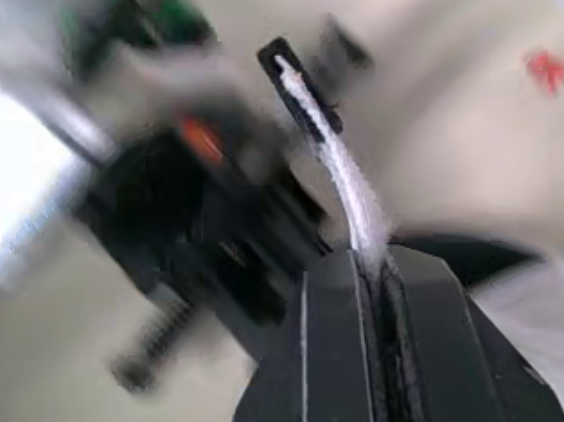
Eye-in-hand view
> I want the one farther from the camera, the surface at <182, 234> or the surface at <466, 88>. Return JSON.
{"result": "surface at <466, 88>"}
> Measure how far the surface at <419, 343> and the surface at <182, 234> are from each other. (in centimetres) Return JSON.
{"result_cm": 12.4}
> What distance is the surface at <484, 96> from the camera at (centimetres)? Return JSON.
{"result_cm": 22.0}
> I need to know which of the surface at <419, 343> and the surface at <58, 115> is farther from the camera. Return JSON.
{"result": "surface at <58, 115>"}
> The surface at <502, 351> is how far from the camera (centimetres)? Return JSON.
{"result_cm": 7.2}
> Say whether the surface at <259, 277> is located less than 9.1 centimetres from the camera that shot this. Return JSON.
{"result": false}
